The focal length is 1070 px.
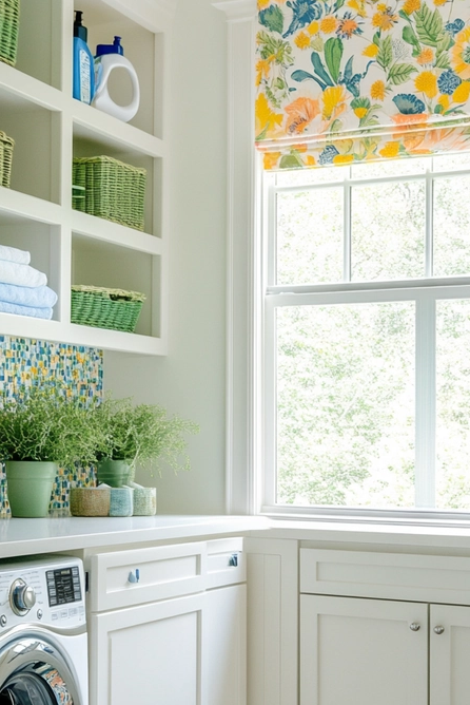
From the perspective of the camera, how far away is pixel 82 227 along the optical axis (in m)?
3.18

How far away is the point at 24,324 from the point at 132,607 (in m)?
0.84

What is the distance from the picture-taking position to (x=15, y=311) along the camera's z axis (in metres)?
2.87

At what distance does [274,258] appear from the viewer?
11.9ft

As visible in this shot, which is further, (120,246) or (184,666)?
(120,246)

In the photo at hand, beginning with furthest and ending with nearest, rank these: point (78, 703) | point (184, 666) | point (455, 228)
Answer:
1. point (455, 228)
2. point (184, 666)
3. point (78, 703)

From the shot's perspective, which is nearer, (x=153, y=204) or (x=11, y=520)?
(x=11, y=520)

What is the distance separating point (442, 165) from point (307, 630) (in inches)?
59.1

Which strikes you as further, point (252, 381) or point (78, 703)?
point (252, 381)

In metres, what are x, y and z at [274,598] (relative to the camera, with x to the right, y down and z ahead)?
(0.12, 0.72, 3.07)

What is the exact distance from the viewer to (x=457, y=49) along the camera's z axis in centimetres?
327

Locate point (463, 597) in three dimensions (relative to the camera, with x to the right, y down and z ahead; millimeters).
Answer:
(605, 650, 2815)

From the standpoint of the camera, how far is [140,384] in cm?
368

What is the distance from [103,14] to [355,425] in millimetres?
1571

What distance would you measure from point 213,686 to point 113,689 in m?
0.52

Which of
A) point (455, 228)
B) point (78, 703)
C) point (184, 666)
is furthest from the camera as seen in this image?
point (455, 228)

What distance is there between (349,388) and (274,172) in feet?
2.52

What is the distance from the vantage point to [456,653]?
9.21ft

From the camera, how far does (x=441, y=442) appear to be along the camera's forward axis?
3338mm

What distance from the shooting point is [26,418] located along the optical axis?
2.94 metres

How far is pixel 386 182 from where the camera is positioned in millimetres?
3484

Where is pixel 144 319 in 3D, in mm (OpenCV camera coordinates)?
(-309, -113, 3654)

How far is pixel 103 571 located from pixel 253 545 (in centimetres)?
78
